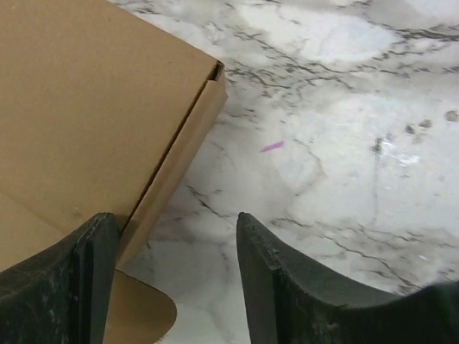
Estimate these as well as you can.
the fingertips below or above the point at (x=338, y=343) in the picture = above
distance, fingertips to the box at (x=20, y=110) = 3in
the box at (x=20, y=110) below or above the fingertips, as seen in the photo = above
